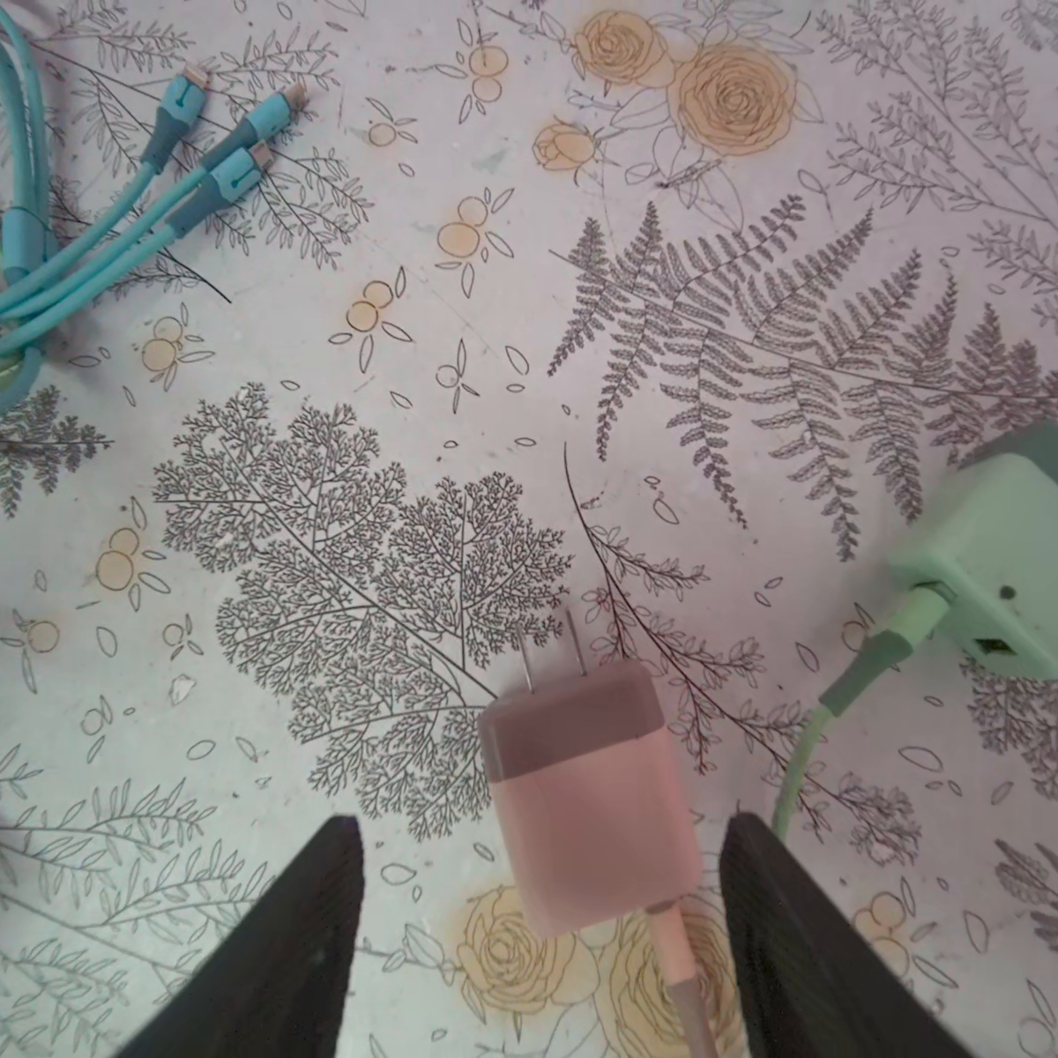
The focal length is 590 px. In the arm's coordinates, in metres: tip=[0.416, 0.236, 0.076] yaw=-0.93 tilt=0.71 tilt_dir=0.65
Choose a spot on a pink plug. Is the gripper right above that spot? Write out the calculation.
Pink plug: at (584, 789)
Going straight down, the gripper lands at: (536, 804)
Offset right in the picture ≈ 0.010 m
Offset up in the picture ≈ 0.002 m
Picture right, in the arm's axes = (cos(yaw), sin(yaw)) = (cos(-0.93), sin(-0.93)) = (0.598, -0.802)
Picture up, in the arm's axes = (-sin(yaw), cos(yaw)) = (0.802, 0.598)
Move = offset right × picture right + offset up × picture up = 0.010 × (0.598, -0.802) + 0.002 × (0.802, 0.598) = (0.008, -0.007) m
Target = tip + move = (0.416, 0.236) + (0.008, -0.007) = (0.424, 0.229) m
Distance to move = √(0.008² + (-0.007)²) = 0.011 m
Lined up (within 0.02 m)? 0.011 < 0.02, so yes
